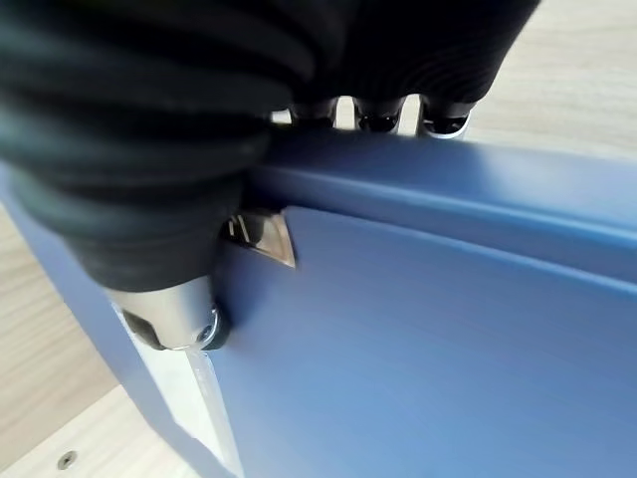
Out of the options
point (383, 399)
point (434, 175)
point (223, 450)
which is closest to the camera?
point (434, 175)

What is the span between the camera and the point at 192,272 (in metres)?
0.073

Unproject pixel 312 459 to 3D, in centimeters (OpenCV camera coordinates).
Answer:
(0.3, 8.4, 12.9)

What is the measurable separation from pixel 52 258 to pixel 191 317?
174mm

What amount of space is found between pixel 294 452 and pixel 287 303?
88 mm

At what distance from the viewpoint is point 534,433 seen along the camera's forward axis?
0.063 metres

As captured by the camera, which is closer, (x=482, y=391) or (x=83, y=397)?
(x=482, y=391)

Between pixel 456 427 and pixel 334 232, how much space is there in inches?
2.20

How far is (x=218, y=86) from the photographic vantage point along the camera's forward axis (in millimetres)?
50

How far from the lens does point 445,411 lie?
73mm

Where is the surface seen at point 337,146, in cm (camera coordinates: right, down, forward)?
(0.8, -2.5, 7.3)

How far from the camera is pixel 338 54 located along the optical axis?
0.217 feet

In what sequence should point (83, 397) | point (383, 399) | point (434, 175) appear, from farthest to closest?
point (83, 397), point (383, 399), point (434, 175)

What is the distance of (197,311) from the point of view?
8.3cm

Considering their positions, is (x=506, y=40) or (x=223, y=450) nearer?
(x=506, y=40)

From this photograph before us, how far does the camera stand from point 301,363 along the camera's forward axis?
9.4 cm

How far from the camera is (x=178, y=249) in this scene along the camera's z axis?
0.066m

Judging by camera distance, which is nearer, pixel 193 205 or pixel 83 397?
pixel 193 205

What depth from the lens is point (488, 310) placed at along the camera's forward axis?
55 millimetres

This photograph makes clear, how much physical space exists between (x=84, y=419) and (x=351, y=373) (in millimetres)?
368

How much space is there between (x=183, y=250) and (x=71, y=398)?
36.1 centimetres

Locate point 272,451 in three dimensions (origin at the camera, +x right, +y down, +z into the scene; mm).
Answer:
(-15, 91, 144)
